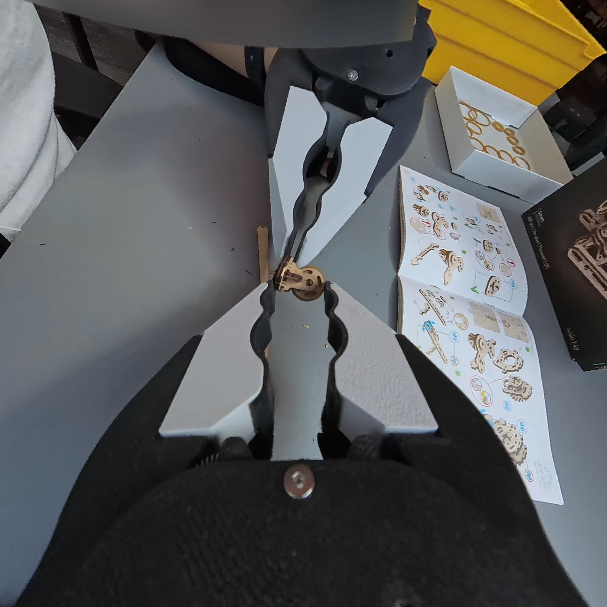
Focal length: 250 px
> Work out how far pixel <524, 309> is from the camera's viewpoint. (in inches) Leave out the unit.
10.4
> Does pixel <542, 413> lie farther from the camera than pixel <366, 432>?
yes
> Checking: how far is pixel <27, 351> from my camera right now, in inches? Leave out the unit.
5.3
> Estimate the true distance between pixel <524, 309> and pixel <317, 64>. (in inches) Leave out the unit.
11.3
> I need to know if pixel <55, 194> is closer than 20 in to the camera.
yes
> What distance is pixel <373, 385> from the camera at, in inches? Leave out the unit.
2.9
> What is the depth value of pixel <317, 64>, in inches? Leave out the unit.
5.5
